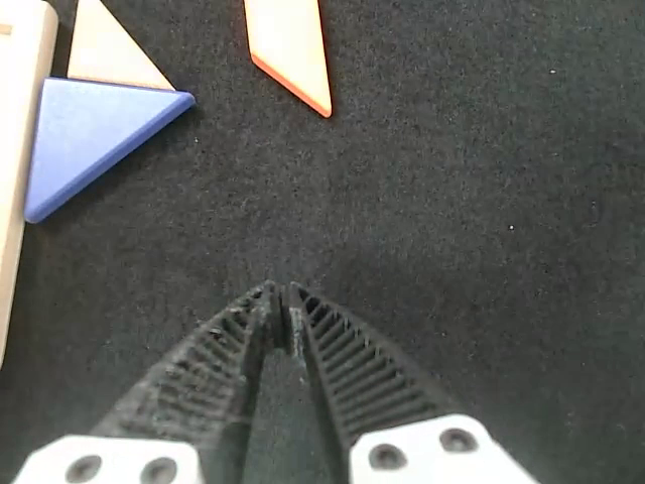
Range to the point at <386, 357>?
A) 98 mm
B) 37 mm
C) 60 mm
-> A) 98 mm
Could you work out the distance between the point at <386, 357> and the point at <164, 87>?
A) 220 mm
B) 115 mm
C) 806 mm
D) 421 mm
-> B) 115 mm
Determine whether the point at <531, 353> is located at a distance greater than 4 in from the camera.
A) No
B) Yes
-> B) Yes
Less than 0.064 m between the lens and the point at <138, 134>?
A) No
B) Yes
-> A) No
